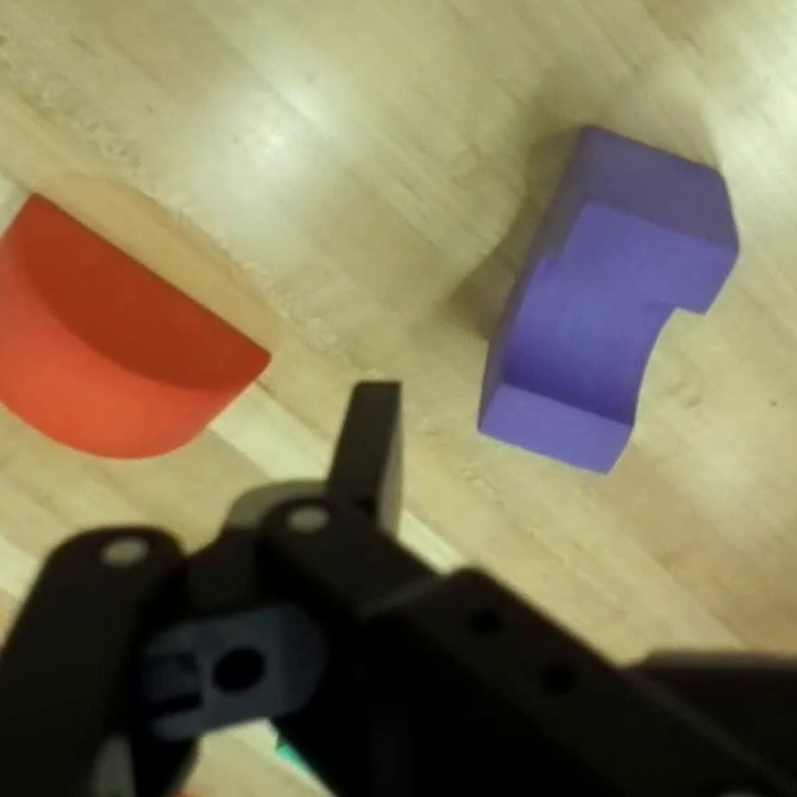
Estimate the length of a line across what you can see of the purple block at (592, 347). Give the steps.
Real span ~ 8.1 cm
Endpoints: (546, 456), (675, 156)
Span in pixels = sqrt((675 - 546)**2 + (456 - 156)**2) = 327 px
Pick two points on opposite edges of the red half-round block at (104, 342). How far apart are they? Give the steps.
Real span ~ 5.2 cm
Endpoints: (42, 433), (152, 273)
Span in pixels = sqrt((152 - 42)**2 + (433 - 273)**2) = 194 px
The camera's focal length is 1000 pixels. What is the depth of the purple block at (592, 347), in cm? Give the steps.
Distance from the camera = focal length * real span / span in pixels = 1000 * 8.1 / 327 = 24.8 cm
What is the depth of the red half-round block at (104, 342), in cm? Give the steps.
Distance from the camera = focal length * real span / span in pixels = 1000 * 5.2 / 194 = 26.8 cm
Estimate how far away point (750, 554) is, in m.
0.328
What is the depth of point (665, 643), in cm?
36.0
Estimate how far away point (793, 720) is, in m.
0.087
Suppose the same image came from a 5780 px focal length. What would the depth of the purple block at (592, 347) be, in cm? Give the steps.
Distance from the camera = focal length * real span / span in pixels = 5780 * 8.1 / 327 = 143.2 cm
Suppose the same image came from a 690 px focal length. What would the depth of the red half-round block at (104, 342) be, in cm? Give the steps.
Distance from the camera = focal length * real span / span in pixels = 690 * 5.2 / 194 = 18.5 cm
